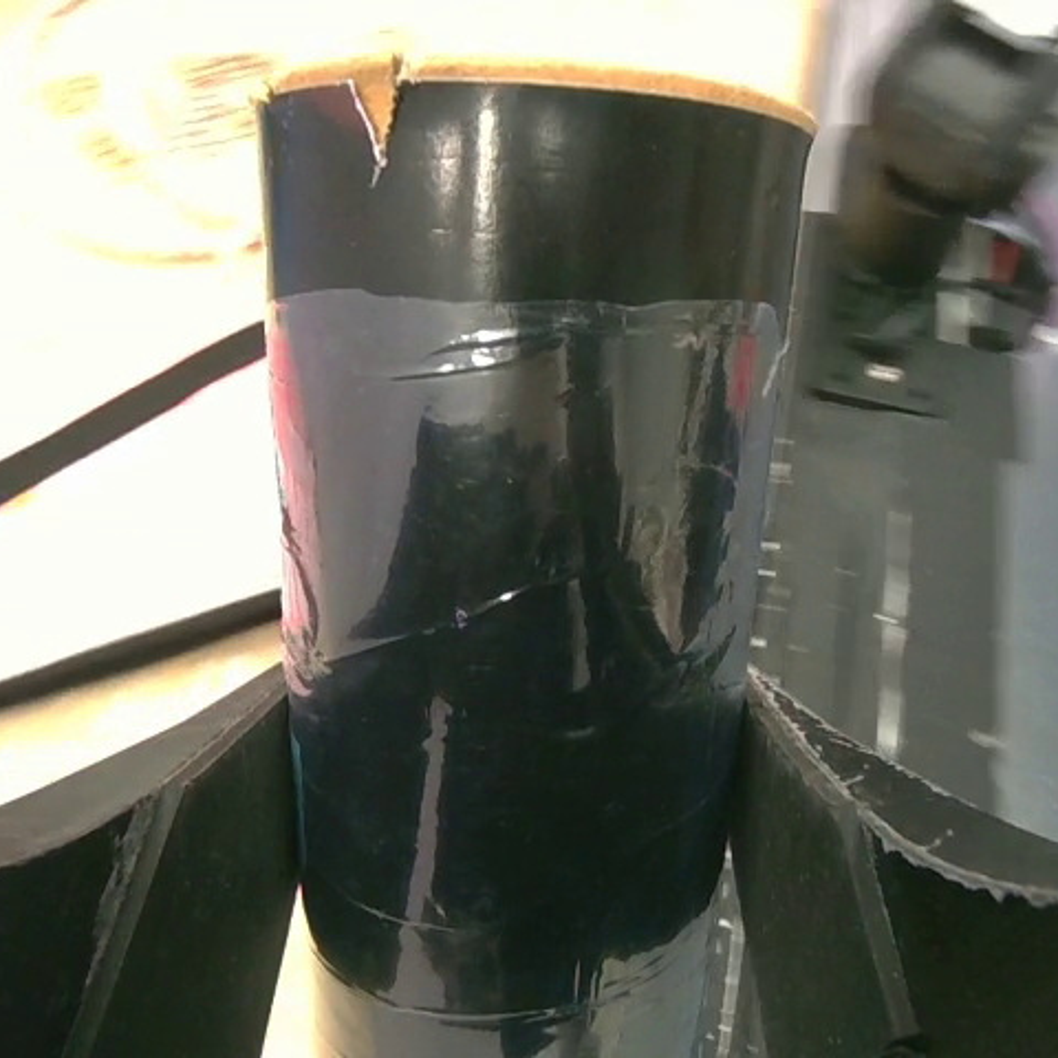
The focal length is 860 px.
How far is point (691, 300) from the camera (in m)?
0.085
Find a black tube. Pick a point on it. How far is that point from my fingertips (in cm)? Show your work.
Where the fingertips would meet: at (522, 678), depth: about 14.8 cm
Black tube: at (534, 281), depth: about 8.0 cm
Forward = object depth - fingertip depth = 8.0 - 14.8 = -6.8 cm
Right of the fingertips: about 0.5 cm
Down from the fingertips: about -4.8 cm
Straight-line distance = sqrt(forward^2 + right^2 + down^2) = sqrt((-6.8)^2 + 0.5^2 + (-4.8)^2) = 8.3 cm
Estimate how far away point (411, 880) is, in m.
0.100
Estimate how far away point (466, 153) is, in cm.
7.7
